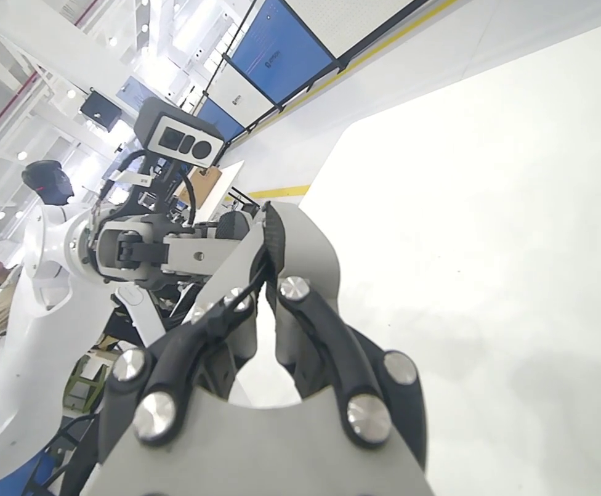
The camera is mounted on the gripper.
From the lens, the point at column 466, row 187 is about 34 cm away.
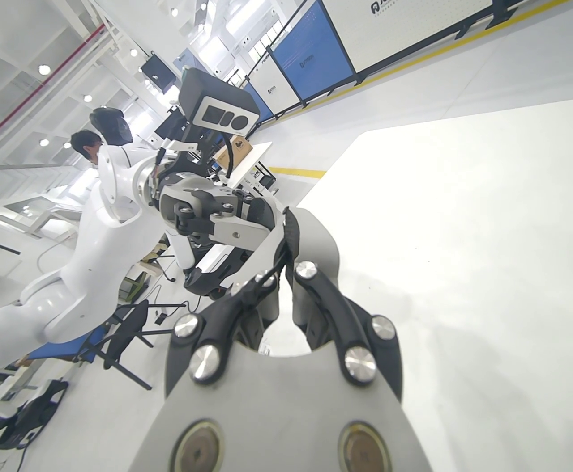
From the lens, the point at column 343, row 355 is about 6 cm away.
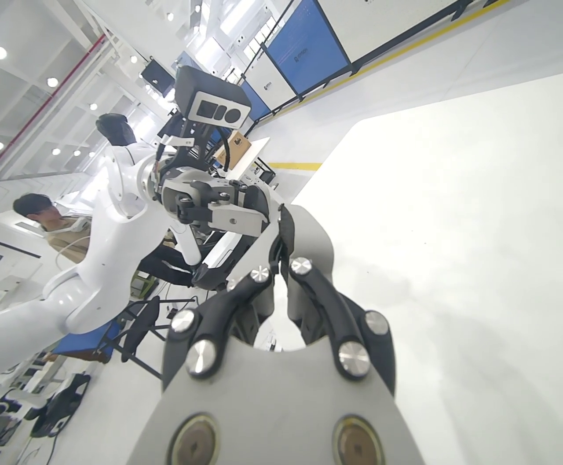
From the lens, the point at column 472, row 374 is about 19 cm away.
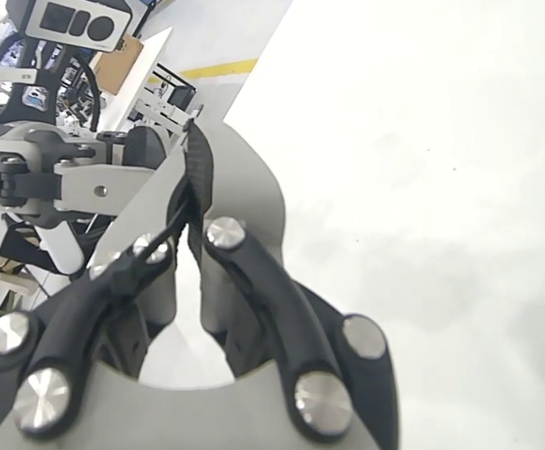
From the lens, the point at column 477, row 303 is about 26 cm away.
